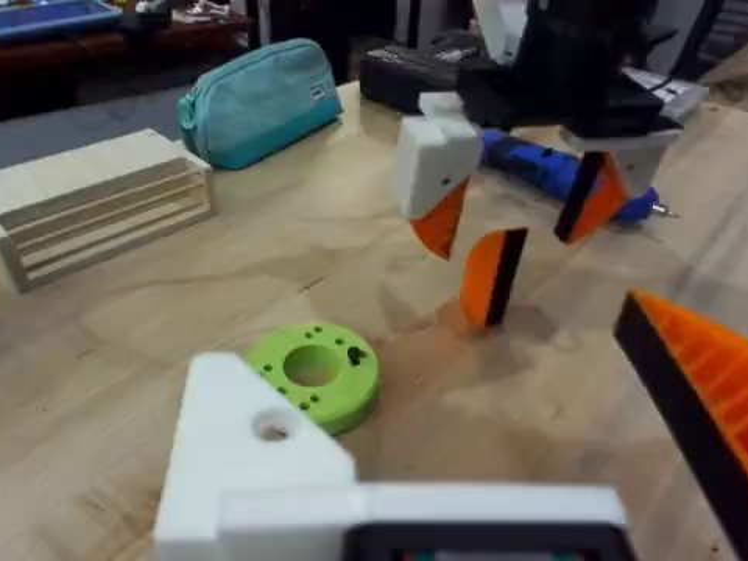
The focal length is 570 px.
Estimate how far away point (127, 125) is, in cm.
132.5
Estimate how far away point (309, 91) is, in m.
0.695
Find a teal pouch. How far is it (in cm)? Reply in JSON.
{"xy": [257, 95], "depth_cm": 62.8}
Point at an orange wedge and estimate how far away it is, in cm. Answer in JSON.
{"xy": [711, 388], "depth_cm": 13.2}
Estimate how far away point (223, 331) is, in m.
0.420
